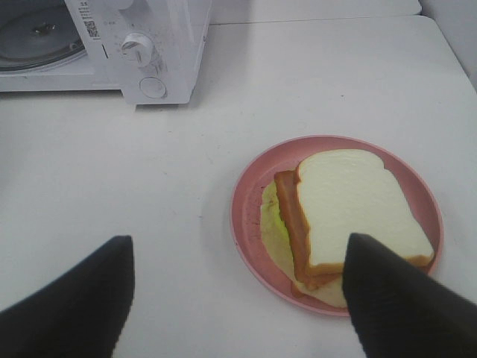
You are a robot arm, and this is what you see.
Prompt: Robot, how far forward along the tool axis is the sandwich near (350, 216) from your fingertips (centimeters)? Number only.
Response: 20.1

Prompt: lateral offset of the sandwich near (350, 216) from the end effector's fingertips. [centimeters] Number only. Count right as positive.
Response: 10.8

